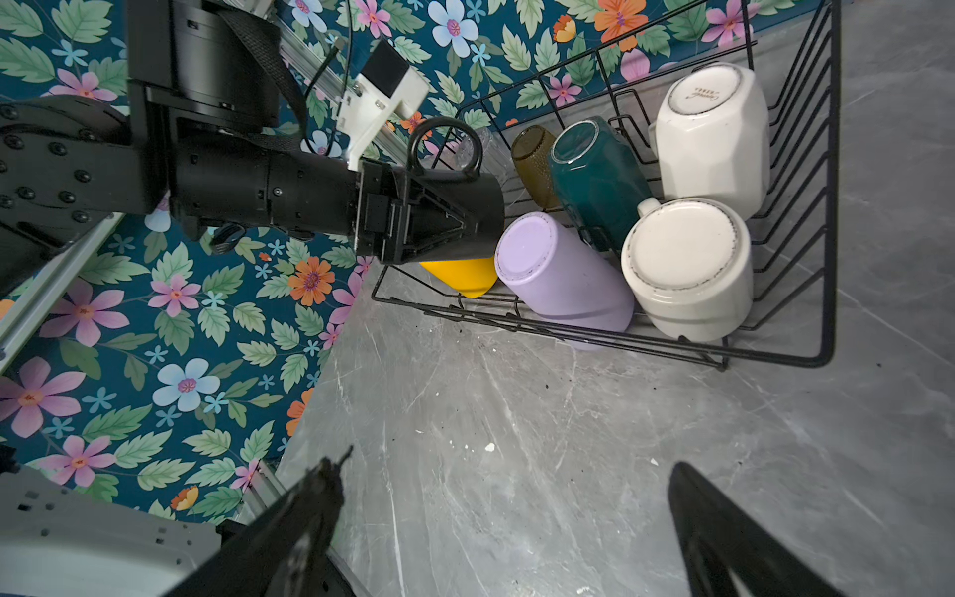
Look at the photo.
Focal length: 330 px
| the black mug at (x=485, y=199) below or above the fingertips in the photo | above |
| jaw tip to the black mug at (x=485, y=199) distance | 24 cm |
